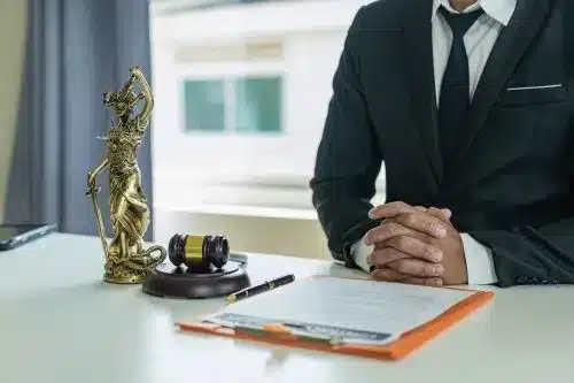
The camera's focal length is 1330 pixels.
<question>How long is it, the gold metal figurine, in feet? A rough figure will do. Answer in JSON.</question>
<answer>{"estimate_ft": 1}</answer>
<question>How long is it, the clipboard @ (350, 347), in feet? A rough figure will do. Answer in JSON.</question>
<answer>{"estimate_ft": 1}</answer>
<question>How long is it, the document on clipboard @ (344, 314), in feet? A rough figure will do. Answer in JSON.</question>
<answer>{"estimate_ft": 1}</answer>
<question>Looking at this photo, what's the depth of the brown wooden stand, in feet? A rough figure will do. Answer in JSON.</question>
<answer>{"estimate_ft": 5}</answer>
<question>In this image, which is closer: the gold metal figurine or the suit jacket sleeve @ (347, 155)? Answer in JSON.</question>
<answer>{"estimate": "gold metal figurine"}</answer>
